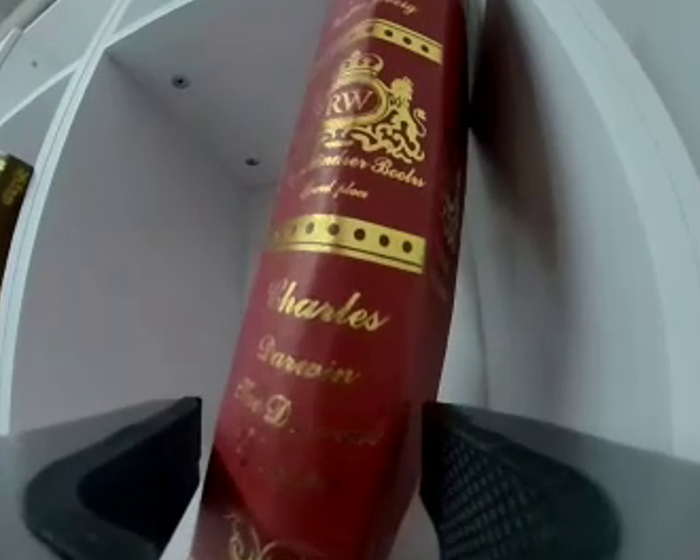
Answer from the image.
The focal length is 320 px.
- The spot at pixel (73, 79) vs the spot at pixel (414, 119), which is nearer the lens?
= spot at pixel (414, 119)
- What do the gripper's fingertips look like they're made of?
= They look like black rubber or plastic.
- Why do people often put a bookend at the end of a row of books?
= It keeps the books upright so they don't topple over.
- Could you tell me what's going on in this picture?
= A dark red, book-like object with gold lettering and a crest stands tilted between two black gripper fingers, in front of pale shelving.
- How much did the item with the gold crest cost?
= I can't tell its price from the photo.
